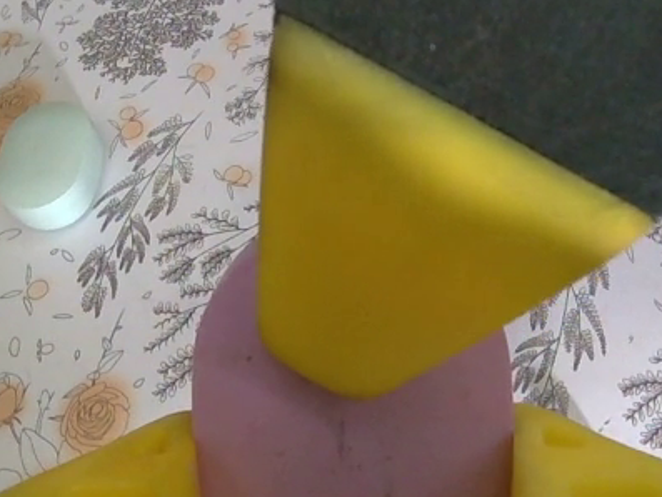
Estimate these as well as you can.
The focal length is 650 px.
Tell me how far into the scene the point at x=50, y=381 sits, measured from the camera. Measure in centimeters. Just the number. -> 26.6
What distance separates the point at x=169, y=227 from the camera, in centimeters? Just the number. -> 29.5
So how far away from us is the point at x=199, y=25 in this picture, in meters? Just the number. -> 0.353
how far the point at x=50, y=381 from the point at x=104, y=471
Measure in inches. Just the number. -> 8.3
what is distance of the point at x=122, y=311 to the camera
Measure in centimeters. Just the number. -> 27.8
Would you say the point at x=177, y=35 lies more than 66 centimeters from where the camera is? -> nope
